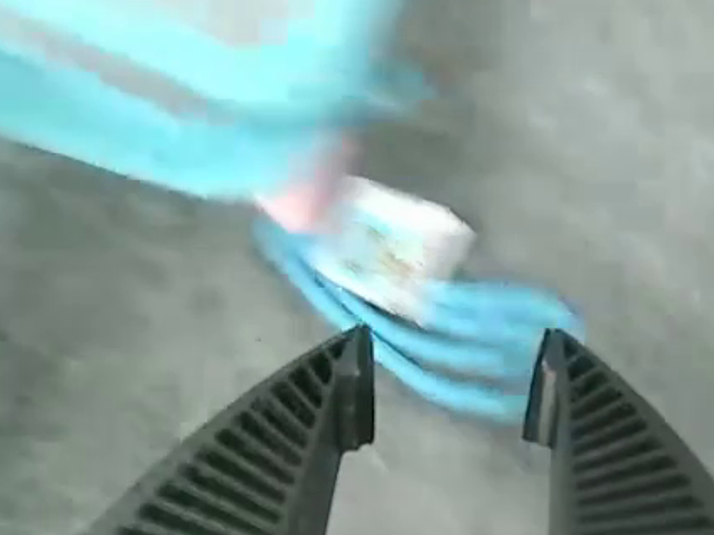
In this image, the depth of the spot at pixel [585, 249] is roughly 20.3 centimeters.
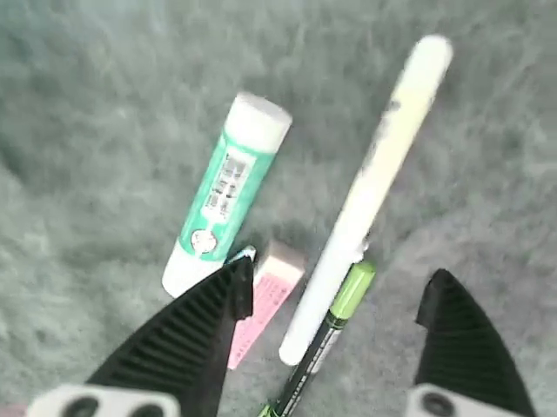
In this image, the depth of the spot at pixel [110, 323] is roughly 18.9 centimeters.
